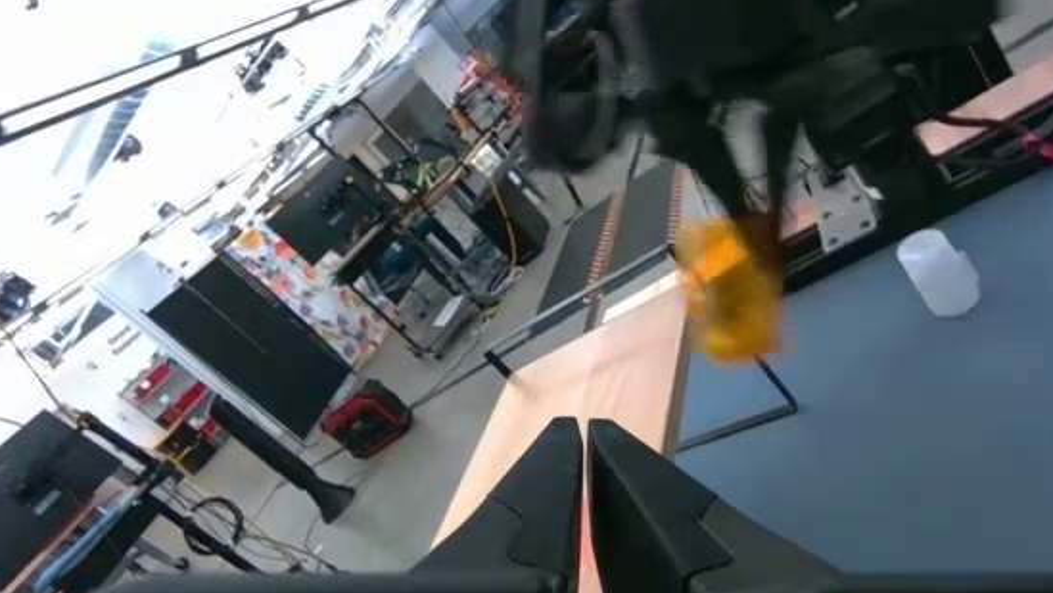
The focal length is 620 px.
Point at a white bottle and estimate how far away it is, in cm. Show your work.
Location: (936, 265)
Edge pixels: (916, 233), (966, 310)
Span in pixels = √((966 - 916)² + (310 - 233)²) = 92 px
Real span ≈ 6.8 cm
Distance = focal length × real span / span in pixels = 620 × 6.8 / 92 = 45.8 cm
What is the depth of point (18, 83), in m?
2.88
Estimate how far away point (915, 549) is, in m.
0.35
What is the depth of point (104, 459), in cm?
277.3
